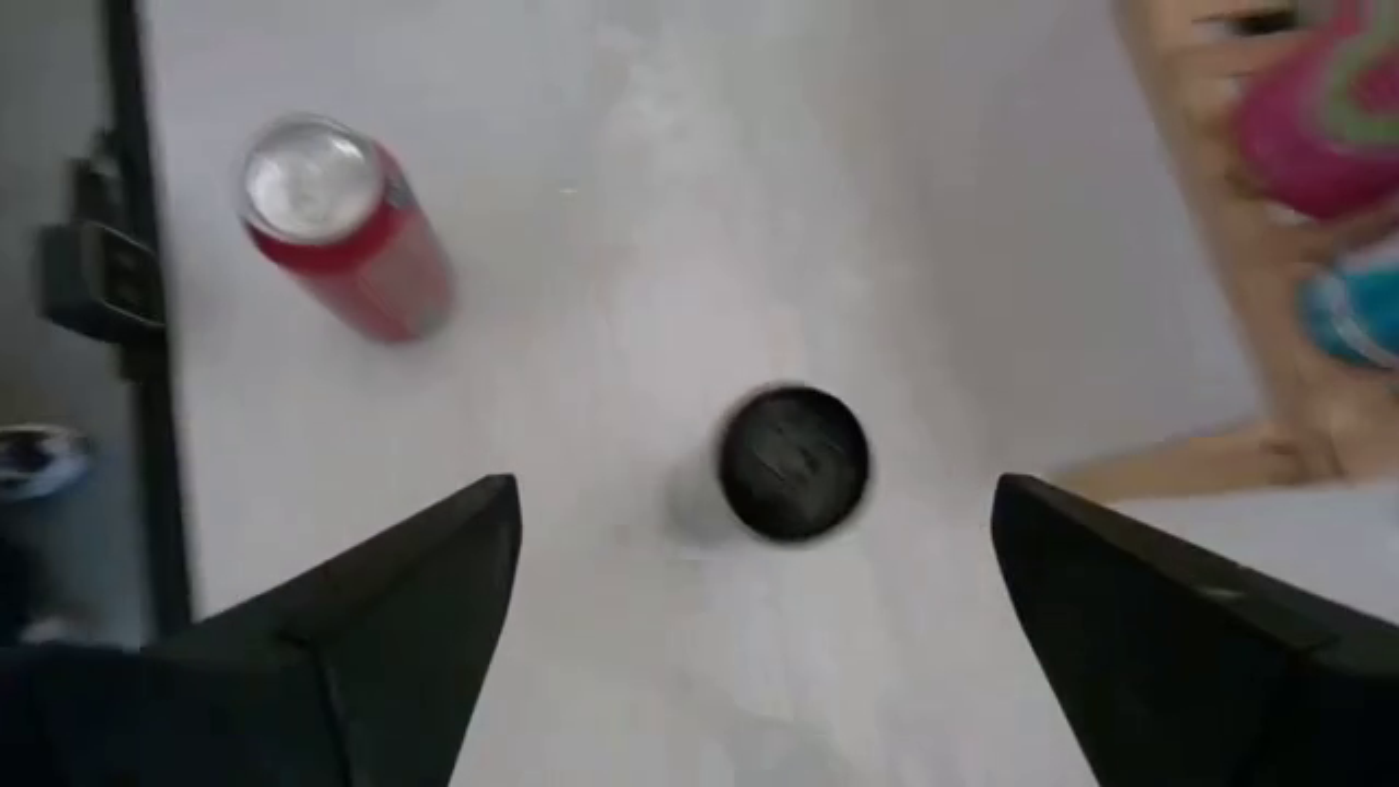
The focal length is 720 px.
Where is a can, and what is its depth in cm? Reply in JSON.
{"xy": [337, 226], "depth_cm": 27.5}
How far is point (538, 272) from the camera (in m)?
0.408
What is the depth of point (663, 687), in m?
0.369
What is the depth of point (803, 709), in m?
0.373
